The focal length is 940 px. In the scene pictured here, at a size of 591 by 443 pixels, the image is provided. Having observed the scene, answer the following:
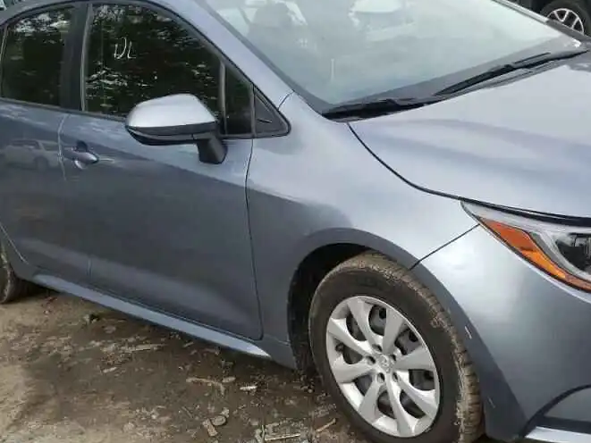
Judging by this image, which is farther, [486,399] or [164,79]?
[164,79]

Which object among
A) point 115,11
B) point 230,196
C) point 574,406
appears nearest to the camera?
point 574,406

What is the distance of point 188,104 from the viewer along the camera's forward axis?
11.0 ft

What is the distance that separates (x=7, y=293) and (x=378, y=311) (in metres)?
2.92

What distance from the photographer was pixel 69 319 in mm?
5068

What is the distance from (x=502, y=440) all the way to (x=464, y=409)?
0.18 meters

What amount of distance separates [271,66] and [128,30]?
850 millimetres

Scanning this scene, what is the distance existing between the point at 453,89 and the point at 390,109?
0.96 ft

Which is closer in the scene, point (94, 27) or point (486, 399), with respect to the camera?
point (486, 399)

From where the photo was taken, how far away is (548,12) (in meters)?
10.2

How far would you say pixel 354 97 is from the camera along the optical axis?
131 inches

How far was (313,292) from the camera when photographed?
3.31 meters

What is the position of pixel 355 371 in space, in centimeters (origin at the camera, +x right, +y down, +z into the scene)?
(20, 50, 314)

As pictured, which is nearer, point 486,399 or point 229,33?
point 486,399

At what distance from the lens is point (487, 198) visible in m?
2.71

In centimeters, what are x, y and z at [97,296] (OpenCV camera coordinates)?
(-90, 35, 437)

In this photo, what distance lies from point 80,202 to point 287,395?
1.24 m

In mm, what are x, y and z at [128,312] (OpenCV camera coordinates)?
(-729, 401, 4194)

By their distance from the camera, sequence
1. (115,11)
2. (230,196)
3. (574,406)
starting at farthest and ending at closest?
1. (115,11)
2. (230,196)
3. (574,406)

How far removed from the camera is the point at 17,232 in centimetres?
477

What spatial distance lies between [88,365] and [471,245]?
2.34 meters

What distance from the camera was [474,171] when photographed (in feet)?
9.15

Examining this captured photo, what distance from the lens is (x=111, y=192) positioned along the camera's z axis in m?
3.94
